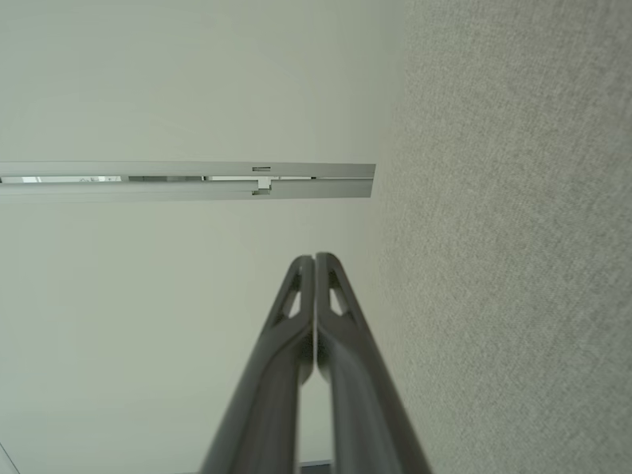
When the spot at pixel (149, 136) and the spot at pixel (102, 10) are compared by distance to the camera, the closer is the spot at pixel (102, 10).
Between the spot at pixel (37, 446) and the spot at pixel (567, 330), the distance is 1421 millimetres.
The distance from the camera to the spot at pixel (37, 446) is 1092 millimetres.
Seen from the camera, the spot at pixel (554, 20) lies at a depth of 164 millimetres.
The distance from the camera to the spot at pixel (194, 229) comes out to 806 millimetres.
